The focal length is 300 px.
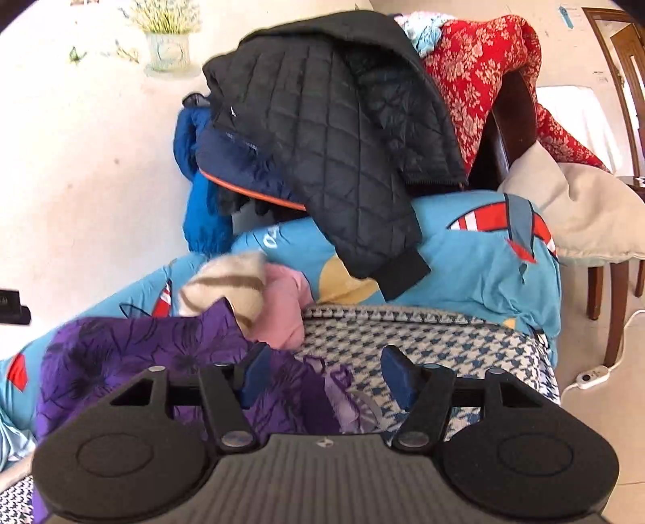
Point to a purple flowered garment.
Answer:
(137, 354)

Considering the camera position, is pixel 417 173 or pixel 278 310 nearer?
pixel 417 173

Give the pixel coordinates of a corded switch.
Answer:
[593, 379]

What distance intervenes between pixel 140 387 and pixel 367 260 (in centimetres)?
27.8

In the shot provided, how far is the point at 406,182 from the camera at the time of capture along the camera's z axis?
1.220 feet

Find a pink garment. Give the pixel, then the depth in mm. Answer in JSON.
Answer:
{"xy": [282, 306], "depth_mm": 472}

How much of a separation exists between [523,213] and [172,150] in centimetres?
74.7

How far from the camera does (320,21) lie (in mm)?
352

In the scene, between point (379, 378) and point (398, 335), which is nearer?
point (379, 378)

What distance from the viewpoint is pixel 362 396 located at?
0.806 ft

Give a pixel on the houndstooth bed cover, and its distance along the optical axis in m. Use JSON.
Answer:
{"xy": [435, 346], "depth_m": 0.344}

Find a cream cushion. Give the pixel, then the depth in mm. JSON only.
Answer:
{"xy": [572, 205], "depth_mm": 287}

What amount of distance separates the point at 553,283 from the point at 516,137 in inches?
9.73

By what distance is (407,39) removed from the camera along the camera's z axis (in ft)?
1.037

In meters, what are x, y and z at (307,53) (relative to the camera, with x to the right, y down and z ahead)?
(-0.025, -0.348, 0.365)

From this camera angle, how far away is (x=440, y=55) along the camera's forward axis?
324mm

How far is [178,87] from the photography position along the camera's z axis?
0.628 meters

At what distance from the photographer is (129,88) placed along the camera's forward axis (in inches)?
20.44

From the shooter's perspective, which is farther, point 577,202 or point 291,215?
point 291,215

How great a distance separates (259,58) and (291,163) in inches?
8.35

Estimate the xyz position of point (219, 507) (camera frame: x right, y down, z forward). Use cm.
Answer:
(-1.7, 3.7, 3.7)

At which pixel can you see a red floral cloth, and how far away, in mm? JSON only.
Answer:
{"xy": [479, 72], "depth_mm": 255}

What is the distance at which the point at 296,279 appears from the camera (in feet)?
1.743
